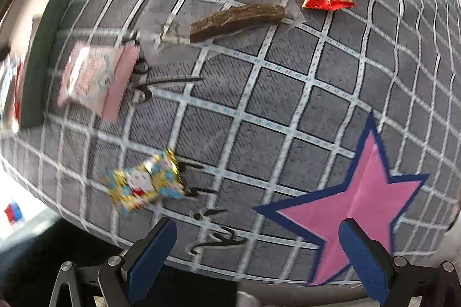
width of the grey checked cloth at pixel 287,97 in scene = 3.5cm.
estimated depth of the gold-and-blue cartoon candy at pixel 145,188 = 13.6cm.
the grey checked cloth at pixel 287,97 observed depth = 14.2cm.
